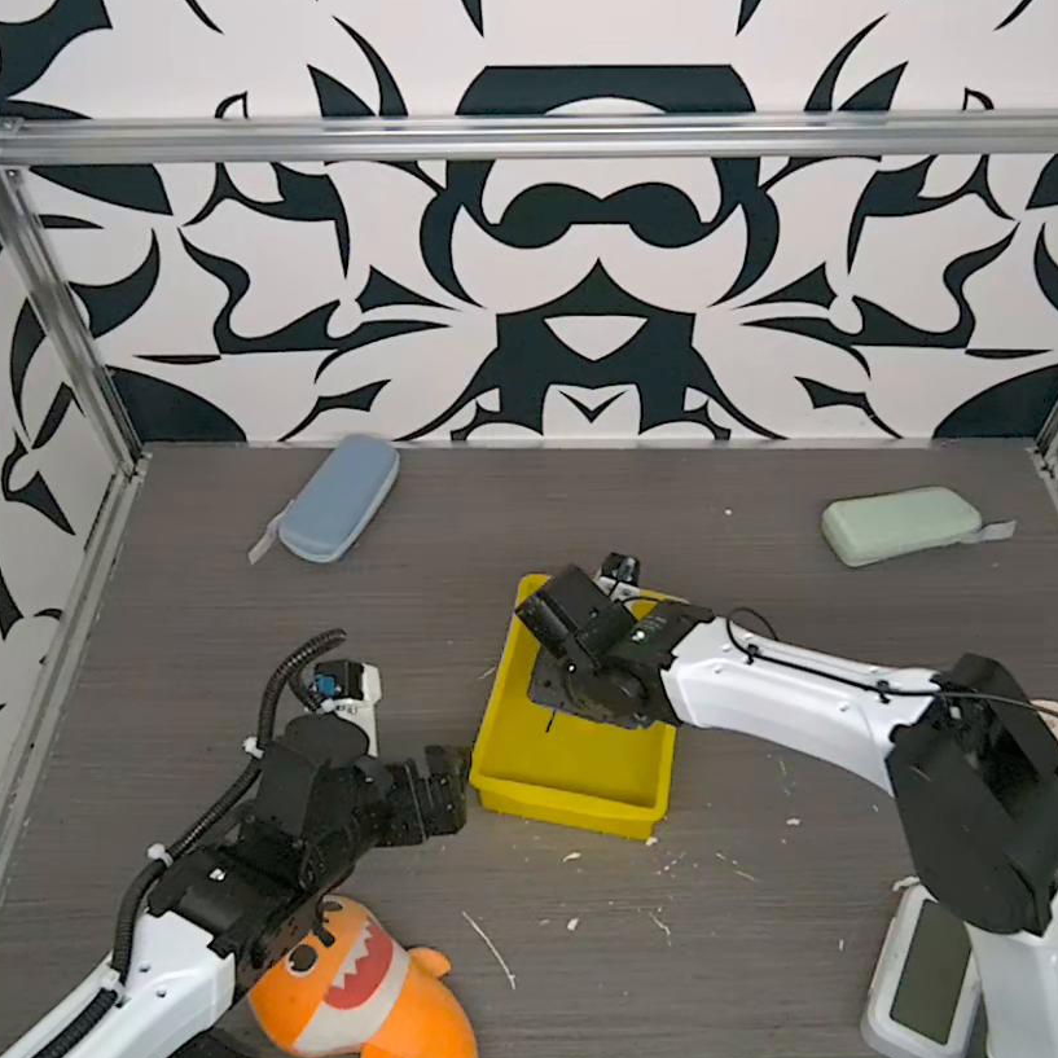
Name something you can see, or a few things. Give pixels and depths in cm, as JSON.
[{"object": "blue zipper case", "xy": [328, 513], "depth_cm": 113.9}]
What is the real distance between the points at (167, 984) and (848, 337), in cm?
98.1
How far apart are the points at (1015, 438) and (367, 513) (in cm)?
83.8
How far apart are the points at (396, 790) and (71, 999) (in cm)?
26.7
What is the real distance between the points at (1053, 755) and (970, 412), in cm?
79.7
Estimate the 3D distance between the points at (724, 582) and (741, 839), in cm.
33.5
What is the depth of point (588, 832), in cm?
90.1
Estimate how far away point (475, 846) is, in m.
0.909
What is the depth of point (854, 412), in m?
1.253
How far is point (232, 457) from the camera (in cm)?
125.4
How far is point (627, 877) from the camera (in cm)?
89.1
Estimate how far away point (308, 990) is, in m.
0.744
